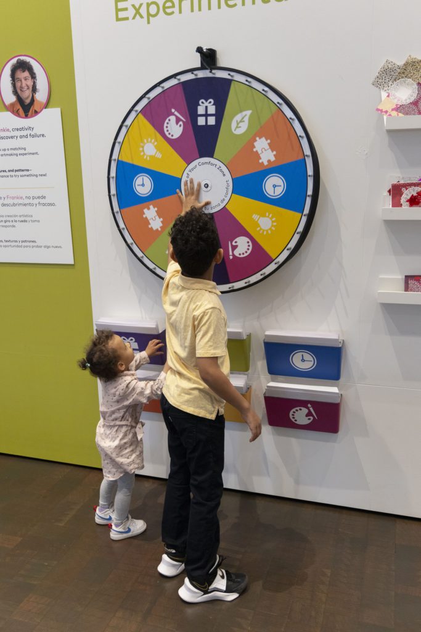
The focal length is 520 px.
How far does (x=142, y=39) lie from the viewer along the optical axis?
2.04 metres

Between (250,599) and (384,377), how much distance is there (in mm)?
935

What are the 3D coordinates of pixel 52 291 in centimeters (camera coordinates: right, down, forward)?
(-74, -11, 245)

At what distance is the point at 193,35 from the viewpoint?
1.97m

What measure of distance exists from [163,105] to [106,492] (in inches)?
61.4

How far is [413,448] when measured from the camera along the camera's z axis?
206 centimetres

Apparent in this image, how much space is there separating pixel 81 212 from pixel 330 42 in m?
1.20

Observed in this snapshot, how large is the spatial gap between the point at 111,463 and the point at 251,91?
1507mm

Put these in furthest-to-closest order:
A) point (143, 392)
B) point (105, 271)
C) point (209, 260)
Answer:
point (105, 271)
point (143, 392)
point (209, 260)

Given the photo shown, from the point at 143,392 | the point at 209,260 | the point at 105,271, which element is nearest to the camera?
the point at 209,260

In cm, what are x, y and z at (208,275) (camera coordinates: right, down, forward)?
(-1, -13, 164)

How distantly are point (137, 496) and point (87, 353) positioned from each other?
81 centimetres

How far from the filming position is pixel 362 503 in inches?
85.8

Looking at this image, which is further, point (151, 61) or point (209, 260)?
point (151, 61)

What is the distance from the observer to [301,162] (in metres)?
1.89

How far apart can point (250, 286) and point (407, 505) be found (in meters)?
1.09

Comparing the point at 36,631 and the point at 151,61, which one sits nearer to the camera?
the point at 36,631

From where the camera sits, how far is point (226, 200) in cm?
201

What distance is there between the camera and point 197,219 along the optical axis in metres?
1.57

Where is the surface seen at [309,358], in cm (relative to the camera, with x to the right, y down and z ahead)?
(39, 17, 205)

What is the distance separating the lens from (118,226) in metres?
2.19

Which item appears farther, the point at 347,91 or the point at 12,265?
the point at 12,265

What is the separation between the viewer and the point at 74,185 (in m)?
2.29
